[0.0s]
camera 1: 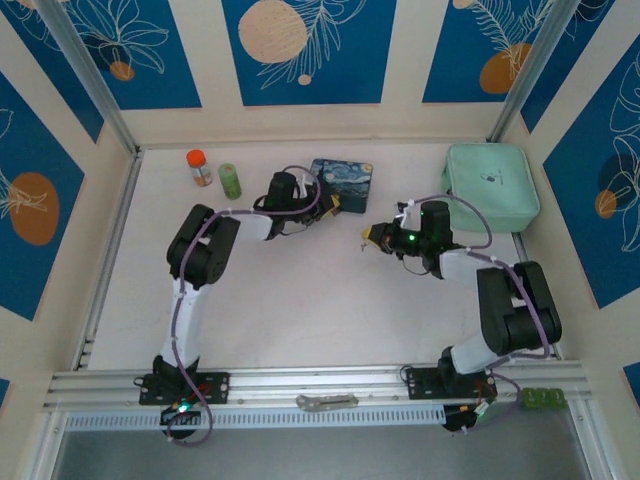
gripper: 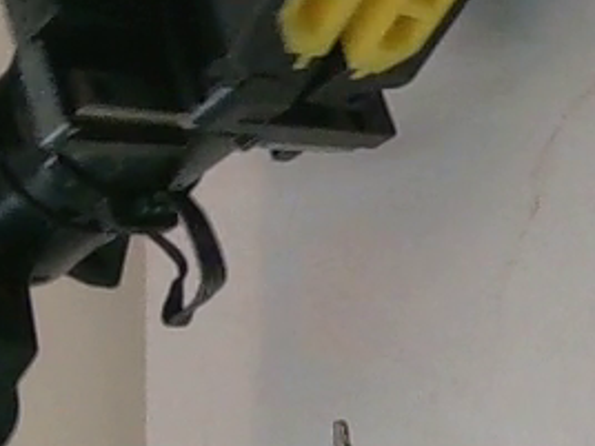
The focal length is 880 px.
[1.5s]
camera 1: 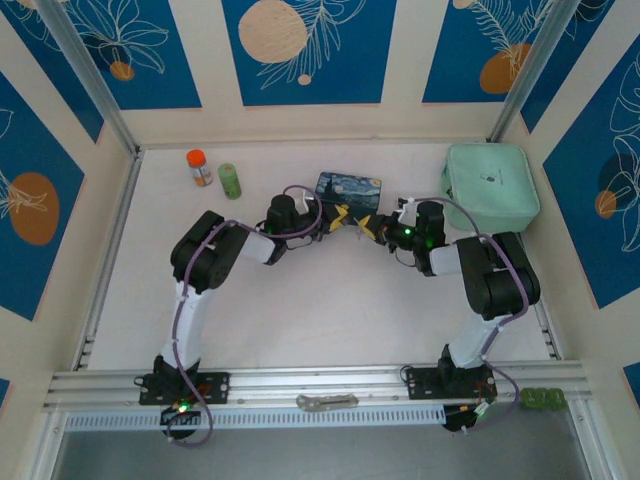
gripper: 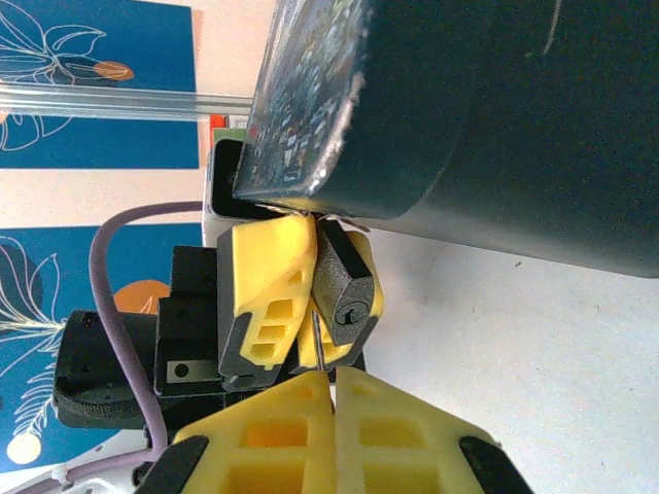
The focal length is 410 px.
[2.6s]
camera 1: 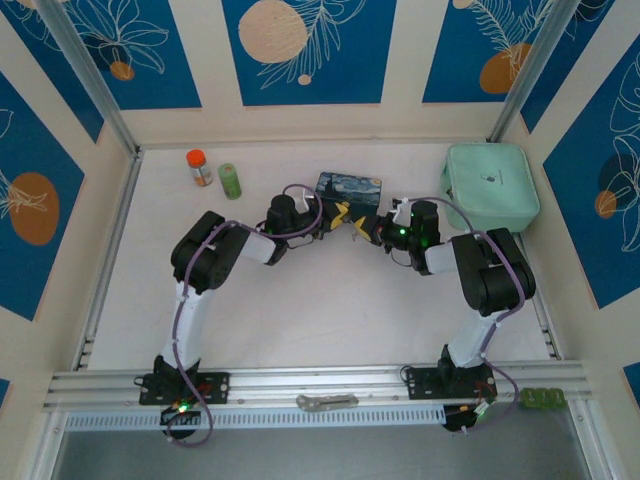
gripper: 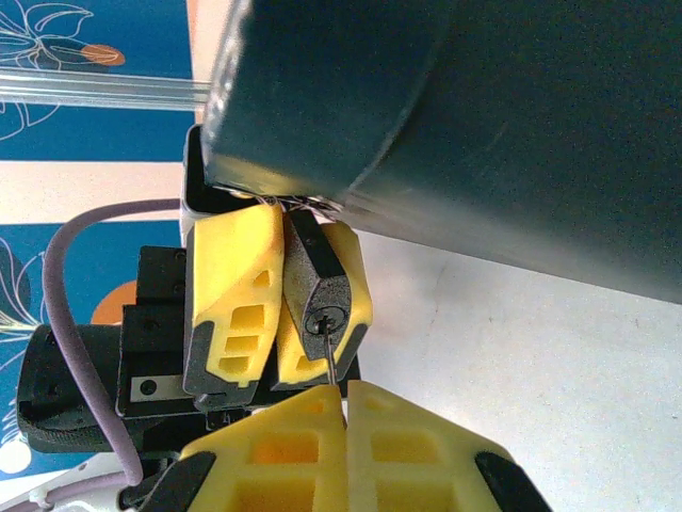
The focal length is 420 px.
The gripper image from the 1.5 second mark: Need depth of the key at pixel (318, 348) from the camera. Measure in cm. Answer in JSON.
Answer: {"estimate_cm": 15.2}
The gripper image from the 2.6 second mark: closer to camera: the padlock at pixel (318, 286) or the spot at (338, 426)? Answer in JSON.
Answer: {"estimate": "spot at (338, 426)"}
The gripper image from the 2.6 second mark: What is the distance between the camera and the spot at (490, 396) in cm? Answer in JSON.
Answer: {"estimate_cm": 17.7}
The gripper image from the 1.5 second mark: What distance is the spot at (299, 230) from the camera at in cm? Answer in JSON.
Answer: {"estimate_cm": 13.2}
